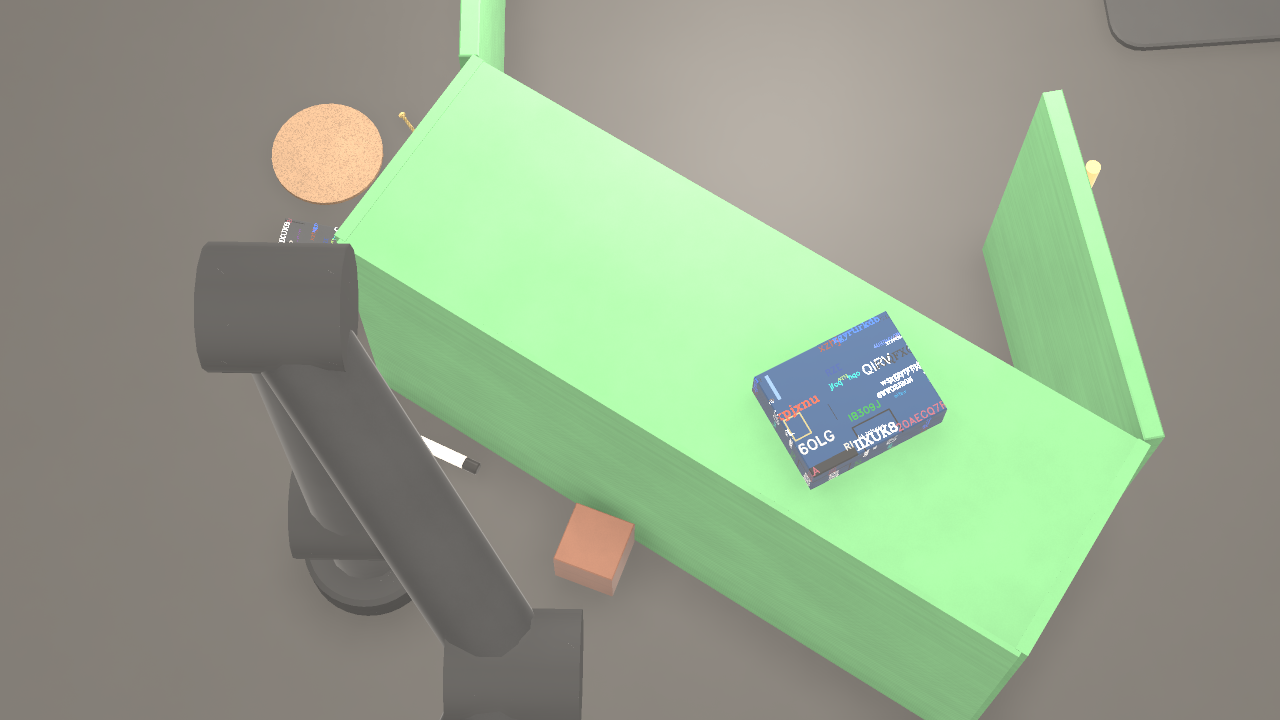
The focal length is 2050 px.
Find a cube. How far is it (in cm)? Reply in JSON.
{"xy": [594, 549], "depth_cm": 151.5}
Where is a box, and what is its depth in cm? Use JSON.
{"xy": [848, 399], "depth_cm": 129.9}
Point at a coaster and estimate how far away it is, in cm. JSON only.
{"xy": [327, 154], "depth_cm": 168.0}
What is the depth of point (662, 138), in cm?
169.2
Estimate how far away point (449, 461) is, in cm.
158.2
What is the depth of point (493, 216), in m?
1.373
